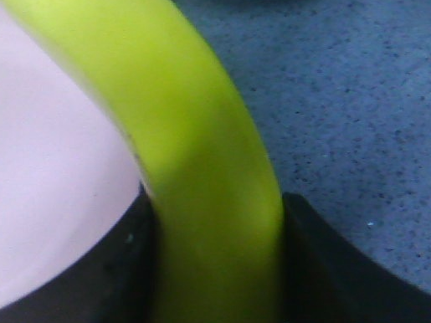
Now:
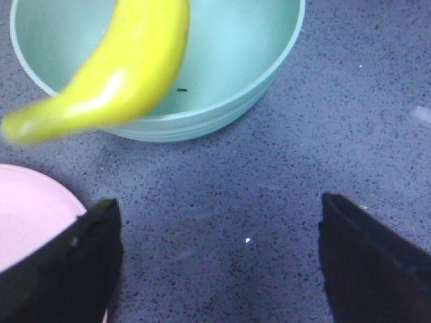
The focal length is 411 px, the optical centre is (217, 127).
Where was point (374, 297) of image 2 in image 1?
on the gripper
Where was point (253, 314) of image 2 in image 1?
hidden
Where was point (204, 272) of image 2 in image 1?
hidden
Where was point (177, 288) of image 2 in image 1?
hidden
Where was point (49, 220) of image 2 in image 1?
[70, 81]
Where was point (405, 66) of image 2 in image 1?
out of view
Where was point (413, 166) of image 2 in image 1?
out of view
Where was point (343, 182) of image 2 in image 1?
out of view
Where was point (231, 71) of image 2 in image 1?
out of view
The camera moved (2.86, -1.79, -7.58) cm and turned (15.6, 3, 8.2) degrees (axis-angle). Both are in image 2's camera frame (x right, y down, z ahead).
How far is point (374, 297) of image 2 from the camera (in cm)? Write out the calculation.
Same point in image 1: it moves with the camera, so can't triangulate
Depth by eye ≈ 8.1 cm
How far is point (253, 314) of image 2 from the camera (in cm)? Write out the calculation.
Same point in image 1: hidden, so can't triangulate
Depth by eye ≈ 26.8 cm
